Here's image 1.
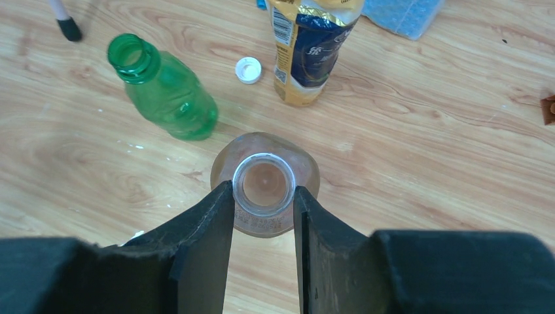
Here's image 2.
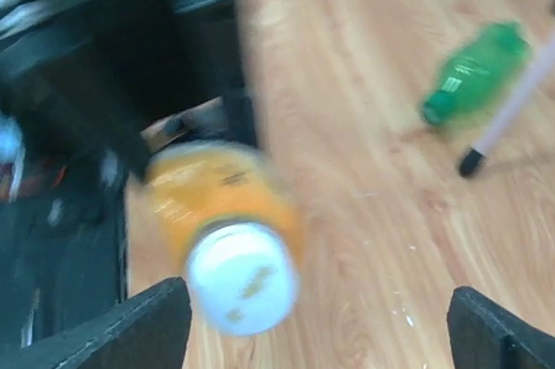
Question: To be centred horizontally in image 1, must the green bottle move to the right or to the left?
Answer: right

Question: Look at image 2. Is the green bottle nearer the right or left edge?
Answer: right

